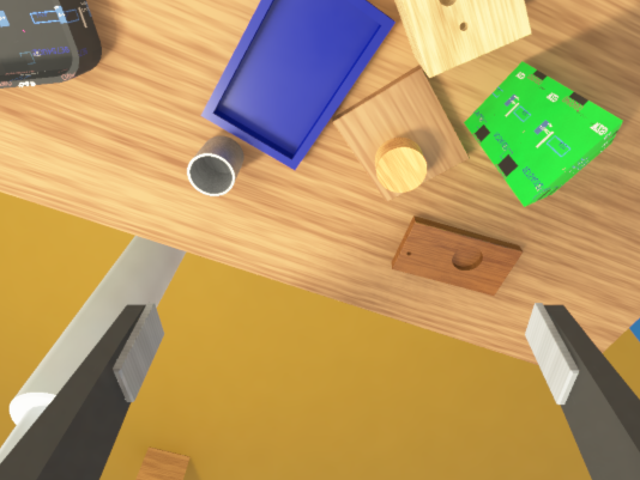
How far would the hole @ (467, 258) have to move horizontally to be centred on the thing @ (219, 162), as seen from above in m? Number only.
0.223
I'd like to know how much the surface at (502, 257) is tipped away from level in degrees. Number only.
0
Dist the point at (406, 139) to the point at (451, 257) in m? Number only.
0.121
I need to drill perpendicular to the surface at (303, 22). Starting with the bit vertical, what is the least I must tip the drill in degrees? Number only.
0
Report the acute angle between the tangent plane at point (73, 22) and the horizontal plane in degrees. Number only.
89
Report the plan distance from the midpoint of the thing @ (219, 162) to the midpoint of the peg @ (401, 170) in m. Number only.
0.137
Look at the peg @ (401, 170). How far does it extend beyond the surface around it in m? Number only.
0.019
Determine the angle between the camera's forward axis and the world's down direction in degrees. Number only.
35
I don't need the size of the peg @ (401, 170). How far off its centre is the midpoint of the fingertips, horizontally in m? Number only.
0.062
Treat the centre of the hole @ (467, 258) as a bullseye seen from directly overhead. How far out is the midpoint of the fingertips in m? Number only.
0.177
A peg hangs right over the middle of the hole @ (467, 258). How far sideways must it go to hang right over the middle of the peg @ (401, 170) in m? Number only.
0.115
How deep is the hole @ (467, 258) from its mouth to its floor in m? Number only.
0.006
